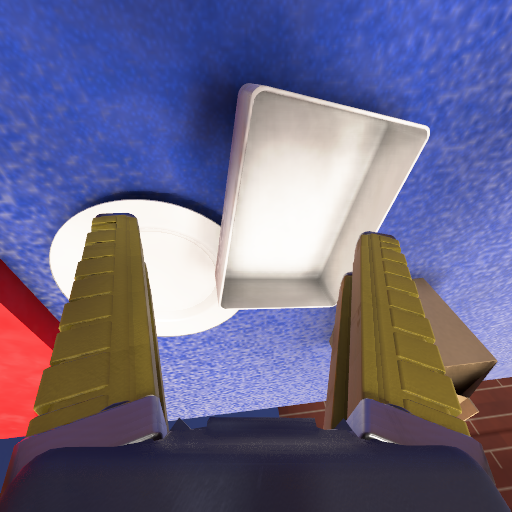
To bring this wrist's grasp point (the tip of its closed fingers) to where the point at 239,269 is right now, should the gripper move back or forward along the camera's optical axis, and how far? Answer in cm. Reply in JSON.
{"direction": "forward", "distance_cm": 17.9}

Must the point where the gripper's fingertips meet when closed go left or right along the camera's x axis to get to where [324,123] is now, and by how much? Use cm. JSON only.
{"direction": "right", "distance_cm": 7.1}

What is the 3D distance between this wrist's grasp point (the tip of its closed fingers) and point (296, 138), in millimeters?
155

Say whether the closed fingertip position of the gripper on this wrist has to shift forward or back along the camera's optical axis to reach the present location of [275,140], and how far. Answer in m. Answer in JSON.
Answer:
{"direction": "forward", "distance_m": 0.090}

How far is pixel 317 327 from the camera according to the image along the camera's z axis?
0.488 metres

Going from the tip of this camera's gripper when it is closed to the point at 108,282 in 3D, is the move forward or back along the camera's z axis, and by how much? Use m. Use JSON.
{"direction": "back", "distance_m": 0.064}

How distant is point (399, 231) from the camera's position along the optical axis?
34.9 cm

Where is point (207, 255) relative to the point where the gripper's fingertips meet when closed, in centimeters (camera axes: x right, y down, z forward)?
(-6.3, 0.1, 18.7)

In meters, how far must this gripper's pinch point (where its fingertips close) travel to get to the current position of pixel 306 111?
0.165

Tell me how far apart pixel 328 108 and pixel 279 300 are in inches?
8.54

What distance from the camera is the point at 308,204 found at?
0.288 metres

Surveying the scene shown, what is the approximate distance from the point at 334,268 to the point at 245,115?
0.738ft

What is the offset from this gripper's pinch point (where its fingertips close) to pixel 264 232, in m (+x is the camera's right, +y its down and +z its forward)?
(0.014, -0.028, 0.152)

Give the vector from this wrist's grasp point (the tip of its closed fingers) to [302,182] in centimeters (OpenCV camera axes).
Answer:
(5.6, -8.1, 12.3)

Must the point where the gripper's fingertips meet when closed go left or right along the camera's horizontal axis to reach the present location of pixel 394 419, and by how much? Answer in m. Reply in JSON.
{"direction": "right", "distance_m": 0.035}

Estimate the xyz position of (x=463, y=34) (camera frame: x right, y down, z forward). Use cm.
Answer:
(18.3, -19.5, 21.3)

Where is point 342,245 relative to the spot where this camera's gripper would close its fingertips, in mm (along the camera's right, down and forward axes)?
(116, -12, 166)

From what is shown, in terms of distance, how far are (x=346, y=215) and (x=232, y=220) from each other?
16.4cm

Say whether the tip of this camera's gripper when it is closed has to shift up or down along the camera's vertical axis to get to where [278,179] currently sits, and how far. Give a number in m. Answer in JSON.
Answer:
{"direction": "up", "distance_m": 0.081}

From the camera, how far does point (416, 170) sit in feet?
0.955
